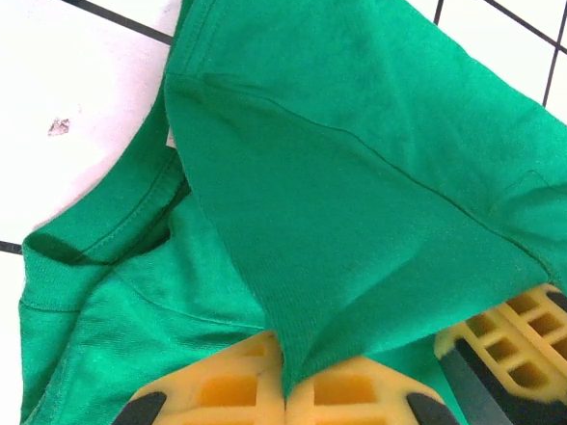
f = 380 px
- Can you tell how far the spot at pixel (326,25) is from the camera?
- 7.0 inches.
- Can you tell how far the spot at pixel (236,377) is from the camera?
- 2.8 inches.
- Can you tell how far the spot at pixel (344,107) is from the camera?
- 7.3 inches.
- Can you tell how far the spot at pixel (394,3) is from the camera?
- 7.7 inches.
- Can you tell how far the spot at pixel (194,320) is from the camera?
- 6.4 inches.
